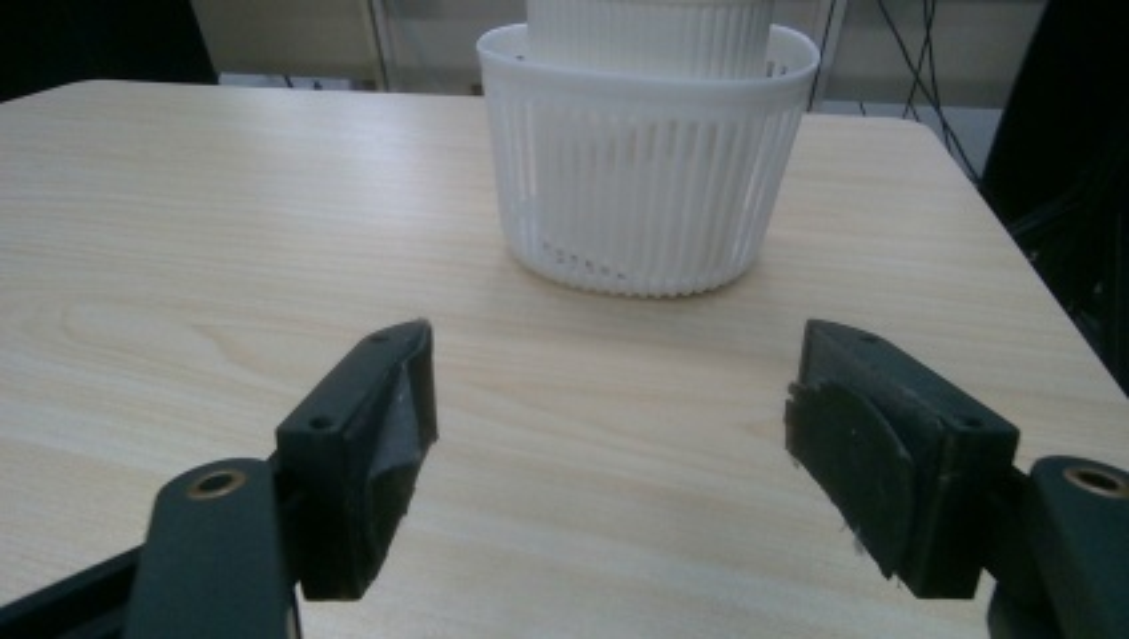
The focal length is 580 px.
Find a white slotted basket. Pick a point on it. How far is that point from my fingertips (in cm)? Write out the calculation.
Where the fingertips would meet: pixel (609, 364), depth ≈ 11.2 cm
White slotted basket: pixel (645, 174), depth ≈ 21.9 cm
Forward = object depth - fingertip depth = 21.9 - 11.2 = 10.7 cm
Right of the fingertips ≈ 2.3 cm
Down from the fingertips ≈ -6.4 cm
Straight-line distance = √(forward² + right² + down²) = √(10.7² + 2.3² + (-6.4)²) = 12.7 cm
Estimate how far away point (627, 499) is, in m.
0.180
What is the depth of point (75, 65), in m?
1.235
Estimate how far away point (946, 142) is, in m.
1.360
